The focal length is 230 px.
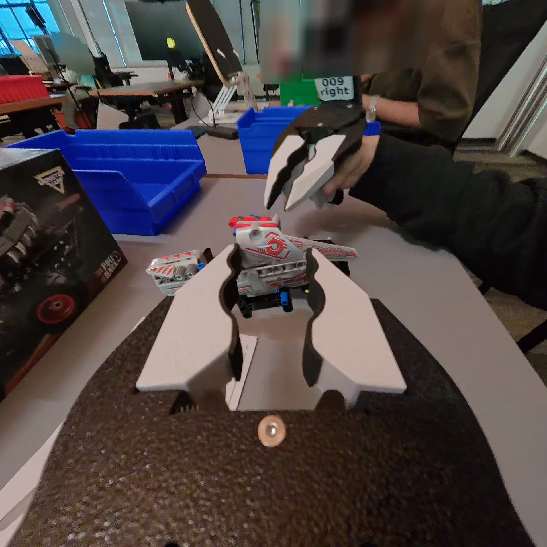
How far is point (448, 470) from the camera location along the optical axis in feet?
0.154

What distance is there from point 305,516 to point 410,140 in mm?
980

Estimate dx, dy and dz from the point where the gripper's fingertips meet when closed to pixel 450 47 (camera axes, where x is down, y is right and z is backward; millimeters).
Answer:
(-554, 445, -425)

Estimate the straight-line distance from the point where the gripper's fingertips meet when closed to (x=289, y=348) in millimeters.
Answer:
105

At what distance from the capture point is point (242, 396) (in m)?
0.185

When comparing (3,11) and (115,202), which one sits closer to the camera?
(115,202)

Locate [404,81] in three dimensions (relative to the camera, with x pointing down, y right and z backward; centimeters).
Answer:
(-58.7, 40.0, -70.0)

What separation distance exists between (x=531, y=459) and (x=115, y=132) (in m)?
0.691

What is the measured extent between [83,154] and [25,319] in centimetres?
44.6

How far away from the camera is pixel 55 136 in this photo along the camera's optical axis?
44.8 cm

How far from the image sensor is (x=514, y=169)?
2.412 meters

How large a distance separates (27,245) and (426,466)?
0.953 feet

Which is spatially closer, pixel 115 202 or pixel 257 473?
pixel 257 473

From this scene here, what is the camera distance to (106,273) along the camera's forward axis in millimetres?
278

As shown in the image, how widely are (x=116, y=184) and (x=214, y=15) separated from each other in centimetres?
105.0

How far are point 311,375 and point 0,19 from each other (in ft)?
28.600

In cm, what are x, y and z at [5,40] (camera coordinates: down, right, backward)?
(-474.6, -546.0, -467.6)

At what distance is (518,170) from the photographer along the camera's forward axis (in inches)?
94.06

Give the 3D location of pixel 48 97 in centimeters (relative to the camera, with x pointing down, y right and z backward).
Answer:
(-112.6, -143.7, -146.6)

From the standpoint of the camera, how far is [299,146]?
0.243 metres

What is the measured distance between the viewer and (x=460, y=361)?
0.654 ft

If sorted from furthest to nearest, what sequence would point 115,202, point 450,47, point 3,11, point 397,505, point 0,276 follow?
1. point 3,11
2. point 450,47
3. point 115,202
4. point 0,276
5. point 397,505

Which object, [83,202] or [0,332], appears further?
[83,202]

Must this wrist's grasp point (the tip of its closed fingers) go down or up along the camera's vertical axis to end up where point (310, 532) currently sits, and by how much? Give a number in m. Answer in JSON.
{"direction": "down", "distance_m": 0.057}

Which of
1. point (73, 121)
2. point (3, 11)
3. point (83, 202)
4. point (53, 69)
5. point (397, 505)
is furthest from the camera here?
point (3, 11)

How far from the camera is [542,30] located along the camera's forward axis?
2319mm

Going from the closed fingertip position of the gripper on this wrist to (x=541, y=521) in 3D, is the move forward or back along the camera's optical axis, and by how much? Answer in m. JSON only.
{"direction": "back", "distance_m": 0.022}
